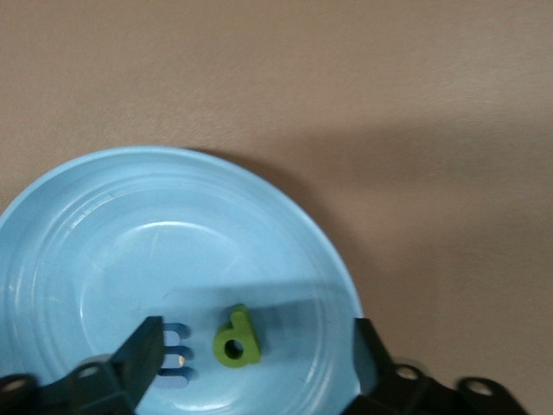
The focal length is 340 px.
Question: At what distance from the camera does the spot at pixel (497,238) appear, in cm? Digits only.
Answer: 16.9

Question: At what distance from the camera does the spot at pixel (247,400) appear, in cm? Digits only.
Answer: 19.4

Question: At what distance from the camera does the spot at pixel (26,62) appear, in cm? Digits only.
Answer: 17.1

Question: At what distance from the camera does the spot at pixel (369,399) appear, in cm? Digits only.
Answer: 8.7

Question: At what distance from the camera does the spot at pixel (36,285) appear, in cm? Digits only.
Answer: 18.5

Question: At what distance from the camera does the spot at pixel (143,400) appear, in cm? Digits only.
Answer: 20.1

